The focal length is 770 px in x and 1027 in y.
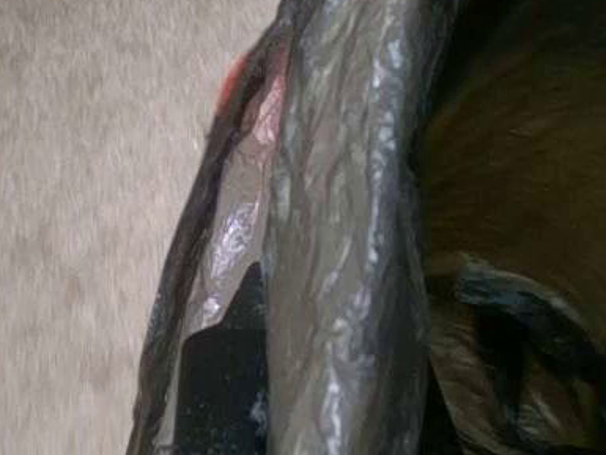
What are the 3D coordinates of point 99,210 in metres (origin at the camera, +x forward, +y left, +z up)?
(0.631, 0.170, 0.011)

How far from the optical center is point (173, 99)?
2.264 ft

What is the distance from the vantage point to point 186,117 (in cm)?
67.8

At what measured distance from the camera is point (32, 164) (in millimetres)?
662

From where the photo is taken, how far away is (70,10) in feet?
2.507

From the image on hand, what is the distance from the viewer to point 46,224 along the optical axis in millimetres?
626

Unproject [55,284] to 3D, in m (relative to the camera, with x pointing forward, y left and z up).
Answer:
(0.596, 0.197, -0.034)

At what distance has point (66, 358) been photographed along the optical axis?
0.562 meters

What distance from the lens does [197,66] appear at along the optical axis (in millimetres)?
710

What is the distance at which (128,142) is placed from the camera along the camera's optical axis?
0.669 metres

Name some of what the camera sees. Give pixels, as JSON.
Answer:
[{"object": "bin", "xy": [576, 144]}]
